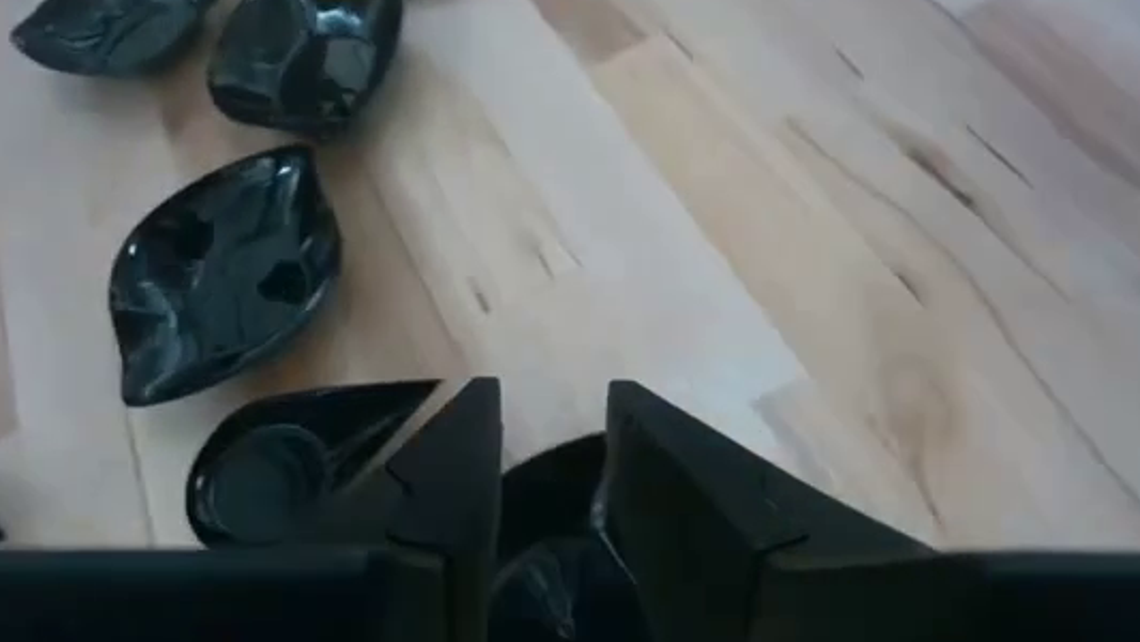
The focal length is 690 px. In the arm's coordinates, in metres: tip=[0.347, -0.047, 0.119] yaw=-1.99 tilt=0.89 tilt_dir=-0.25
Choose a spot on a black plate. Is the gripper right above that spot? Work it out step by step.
Black plate: at (227, 260)
Going straight down, the gripper lands at: (598, 528)
Offset right in the picture: about -0.125 m
Offset up in the picture: about 0.094 m
Picture right, in the arm's axes = (cos(yaw), sin(yaw)) = (cos(-1.99), sin(-1.99)) = (-0.407, -0.913)
Picture up, in the arm's axes = (-sin(yaw), cos(yaw)) = (0.913, -0.407)
Move = offset right * picture right + offset up * picture up = -0.125 * (-0.407, -0.913) + 0.094 * (0.913, -0.407) = (0.137, 0.076) m
Goal = tip + move = (0.347, -0.047) + (0.137, 0.076) = (0.484, 0.029) m
Distance to move = sqrt(0.137^2 + 0.076^2) = 0.157 m
Lined up (within 0.02 m)? 0.157 >= 0.02, so no
